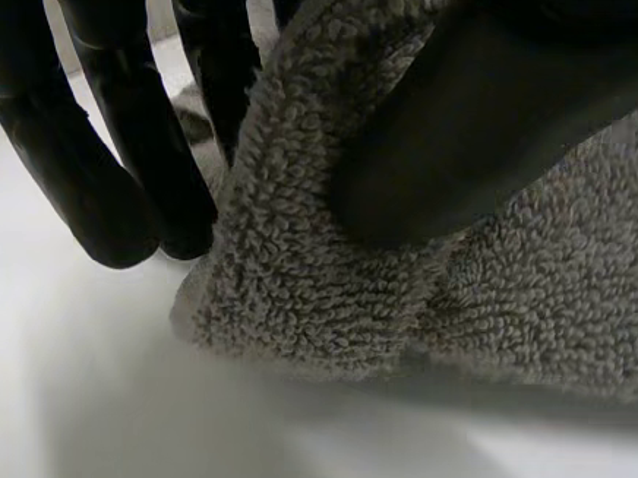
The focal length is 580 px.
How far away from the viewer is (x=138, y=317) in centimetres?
29.2

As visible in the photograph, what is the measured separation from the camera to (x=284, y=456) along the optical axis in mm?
215

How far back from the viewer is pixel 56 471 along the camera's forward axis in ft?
0.743

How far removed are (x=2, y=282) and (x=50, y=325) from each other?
6.4 cm

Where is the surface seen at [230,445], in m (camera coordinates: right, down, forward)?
(-0.035, 0.082, 0.224)

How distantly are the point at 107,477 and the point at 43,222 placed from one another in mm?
219

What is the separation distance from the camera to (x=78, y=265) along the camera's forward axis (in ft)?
1.102

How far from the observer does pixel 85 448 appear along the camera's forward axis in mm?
234

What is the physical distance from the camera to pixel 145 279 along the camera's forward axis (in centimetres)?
31.6

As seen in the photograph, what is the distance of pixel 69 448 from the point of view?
235mm

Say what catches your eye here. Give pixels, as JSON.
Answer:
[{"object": "towel", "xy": [299, 246]}]

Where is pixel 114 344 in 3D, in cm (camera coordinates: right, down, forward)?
(-10.2, 5.3, 28.0)

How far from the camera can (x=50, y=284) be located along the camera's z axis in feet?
1.070

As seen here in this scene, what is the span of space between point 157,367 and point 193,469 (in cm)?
6.1
